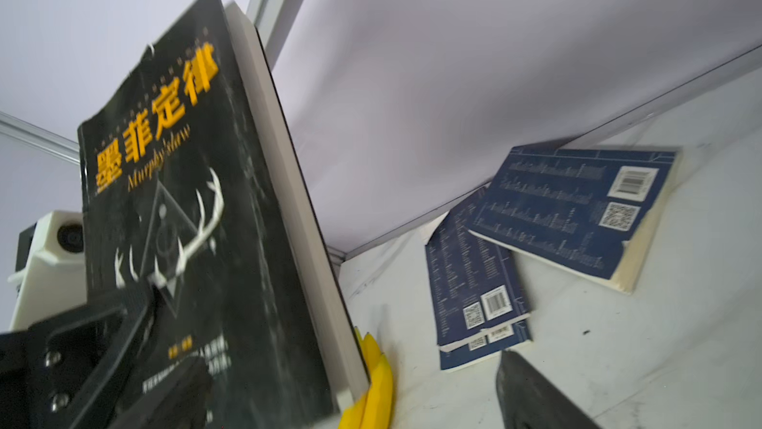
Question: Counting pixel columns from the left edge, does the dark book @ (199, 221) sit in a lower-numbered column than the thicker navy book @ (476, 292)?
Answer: yes

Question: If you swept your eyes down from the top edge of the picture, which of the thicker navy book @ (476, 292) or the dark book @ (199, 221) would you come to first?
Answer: the dark book

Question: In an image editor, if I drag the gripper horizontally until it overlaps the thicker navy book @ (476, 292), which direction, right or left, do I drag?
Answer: right

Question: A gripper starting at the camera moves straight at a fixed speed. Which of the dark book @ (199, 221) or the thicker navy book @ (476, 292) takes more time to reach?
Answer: the thicker navy book

